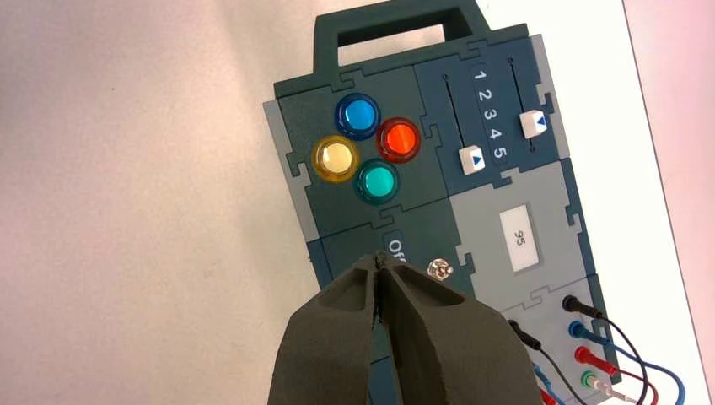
Query: What's the depth of the blue plug at [578, 327] in this frame in meters?
Result: approximately 0.287 metres
Query: What is the distance between the camera and point [233, 189] in meters?
Result: approximately 0.319 metres
Query: Is it point [706, 278] or point [104, 342] that's closer to the camera?
Result: point [104, 342]
Query: depth from camera for point [108, 310]
[meters]
Result: approximately 0.305 metres
Query: How far away does point [635, 115] sit from the point where this was shot in meters?
Result: approximately 0.392 metres
Query: When you look at this photo, can you tell me which of the two, point [671, 120] or point [377, 181], is positioned farther away from the camera that took it?
Result: point [671, 120]
